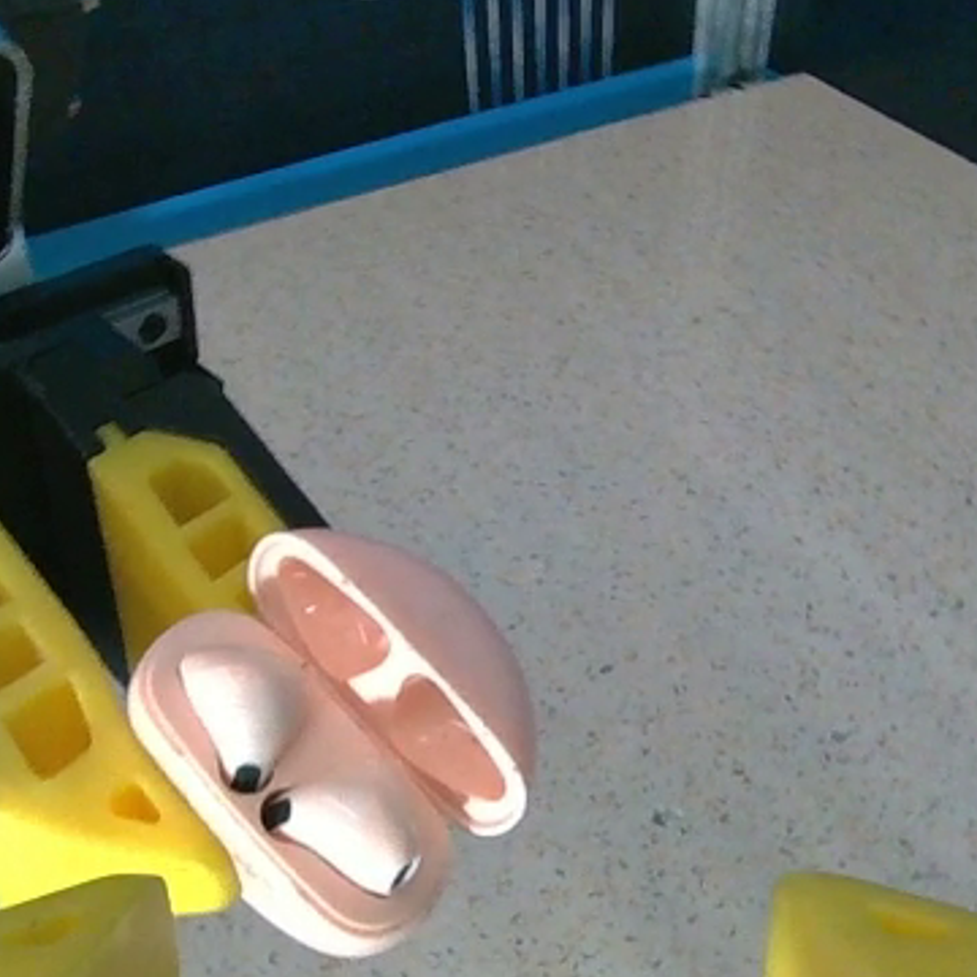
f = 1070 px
**Work out how far left or right the lid at pixel (367, 609) is from the claw. Answer in metres.**
0.012 metres left

**What is the distance that the fingertips are from the whitish earbud at pixel (245, 690)?
A: 0.030 metres
B: 0.048 metres**
B: 0.048 metres

**Does the TCP fall short of the lid at pixel (367, 609) after 0.1 metres along its heading?
A: Yes
B: No**
B: No

